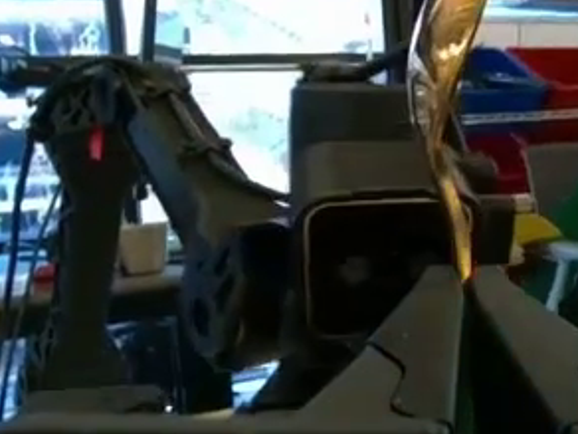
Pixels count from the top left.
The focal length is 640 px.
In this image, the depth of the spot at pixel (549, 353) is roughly 7 cm.
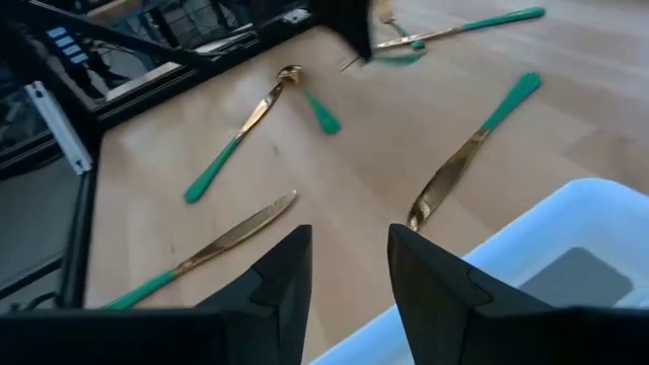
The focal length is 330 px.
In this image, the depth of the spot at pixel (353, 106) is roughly 40 cm.
